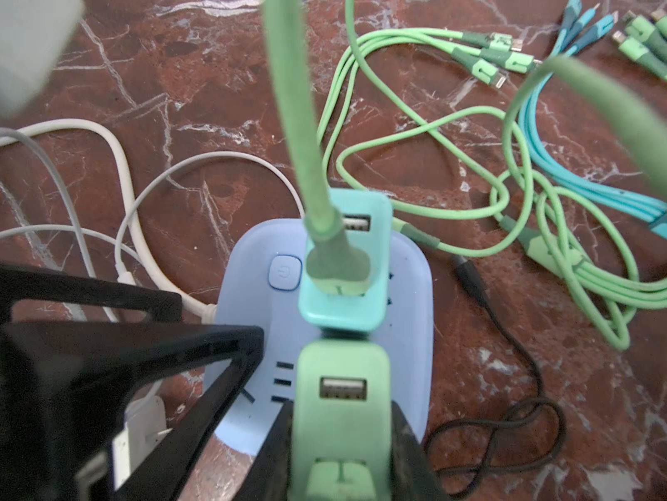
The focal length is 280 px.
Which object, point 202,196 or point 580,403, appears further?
point 202,196

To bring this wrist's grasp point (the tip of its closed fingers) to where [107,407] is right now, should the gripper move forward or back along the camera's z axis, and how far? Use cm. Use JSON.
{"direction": "back", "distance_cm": 3.9}

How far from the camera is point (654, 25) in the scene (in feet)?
0.576

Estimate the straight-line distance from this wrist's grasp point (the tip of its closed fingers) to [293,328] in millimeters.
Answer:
40

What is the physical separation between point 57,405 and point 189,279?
13.2cm

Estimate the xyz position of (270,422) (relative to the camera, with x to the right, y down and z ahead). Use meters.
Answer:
(-0.026, 0.067, 0.117)

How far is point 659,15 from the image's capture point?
18.4 cm

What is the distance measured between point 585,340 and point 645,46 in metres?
0.177

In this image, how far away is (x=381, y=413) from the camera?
0.237 ft

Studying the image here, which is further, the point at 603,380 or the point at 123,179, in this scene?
the point at 123,179

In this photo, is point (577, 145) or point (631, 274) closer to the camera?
point (631, 274)

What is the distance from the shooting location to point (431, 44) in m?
0.193

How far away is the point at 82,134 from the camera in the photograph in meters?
0.209

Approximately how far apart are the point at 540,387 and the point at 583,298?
0.149 feet

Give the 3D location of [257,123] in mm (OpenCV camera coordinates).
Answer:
(-53, -82, 197)

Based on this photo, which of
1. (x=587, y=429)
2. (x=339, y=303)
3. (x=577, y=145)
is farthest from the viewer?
(x=577, y=145)

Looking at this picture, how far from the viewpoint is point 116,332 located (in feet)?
0.216

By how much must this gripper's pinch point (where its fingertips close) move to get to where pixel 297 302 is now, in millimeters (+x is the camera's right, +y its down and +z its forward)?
(-16, -29, 33)

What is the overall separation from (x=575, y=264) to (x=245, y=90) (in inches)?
8.92

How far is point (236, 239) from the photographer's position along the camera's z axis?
0.175 m

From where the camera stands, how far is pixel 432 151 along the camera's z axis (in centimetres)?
17.8

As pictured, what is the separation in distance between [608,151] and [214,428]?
0.801ft

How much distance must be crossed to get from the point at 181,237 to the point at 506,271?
193 millimetres

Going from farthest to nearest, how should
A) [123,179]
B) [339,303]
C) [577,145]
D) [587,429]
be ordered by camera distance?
[123,179], [577,145], [587,429], [339,303]

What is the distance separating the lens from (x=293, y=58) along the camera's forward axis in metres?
0.042

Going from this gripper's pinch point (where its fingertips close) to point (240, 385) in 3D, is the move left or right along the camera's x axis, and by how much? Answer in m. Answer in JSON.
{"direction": "left", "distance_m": 0.036}

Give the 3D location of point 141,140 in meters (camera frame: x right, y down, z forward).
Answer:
(-0.136, -0.073, 0.202)
